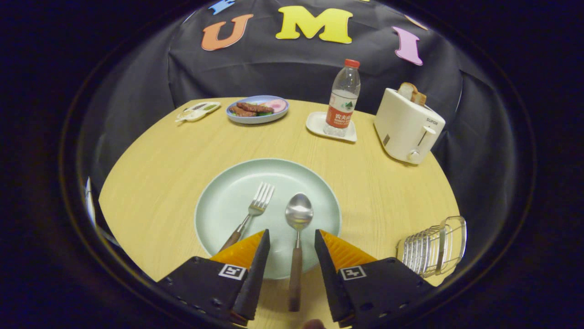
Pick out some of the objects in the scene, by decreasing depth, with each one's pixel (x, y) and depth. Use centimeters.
1. blue oval plate: [257, 99]; 48.2 cm
2. plastic water bottle: [346, 85]; 24.8 cm
3. white toaster: [407, 130]; 24.6 cm
4. metal fork: [263, 195]; 22.0 cm
5. light green plate: [223, 204]; 19.9 cm

